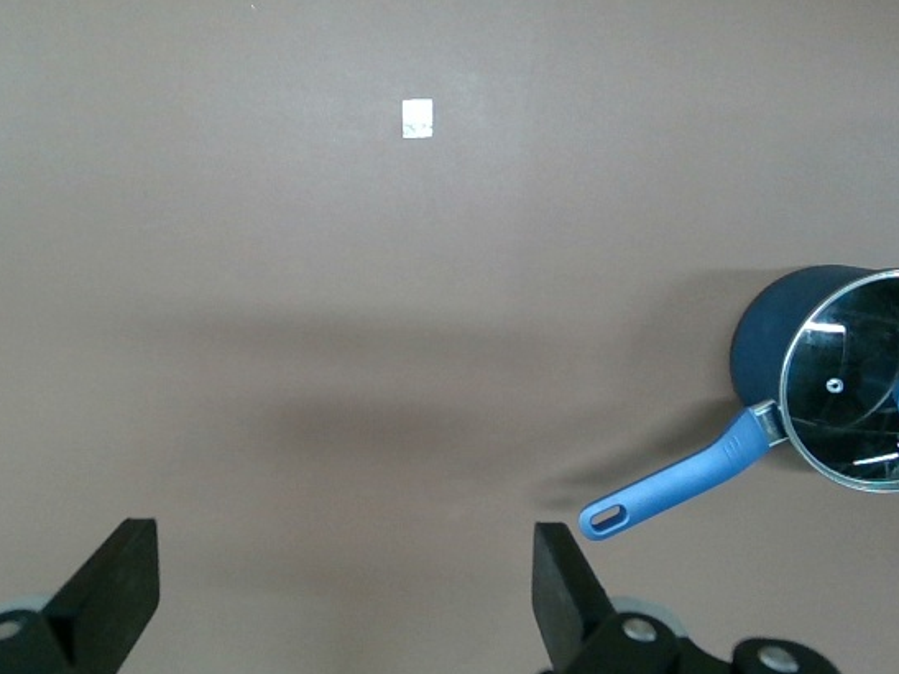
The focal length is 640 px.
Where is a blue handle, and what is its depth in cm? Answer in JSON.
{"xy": [742, 443], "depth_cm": 47.4}
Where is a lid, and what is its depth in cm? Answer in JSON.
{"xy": [845, 369], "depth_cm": 47.5}
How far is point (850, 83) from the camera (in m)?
0.52
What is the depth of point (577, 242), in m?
0.54
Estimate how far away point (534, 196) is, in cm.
53.4
